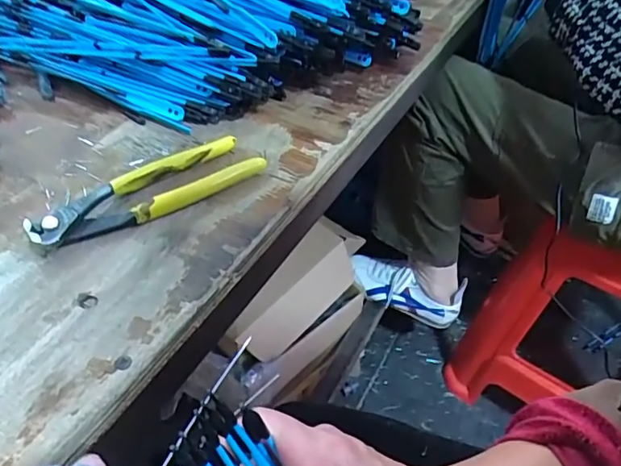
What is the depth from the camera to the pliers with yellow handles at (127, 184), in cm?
36.7
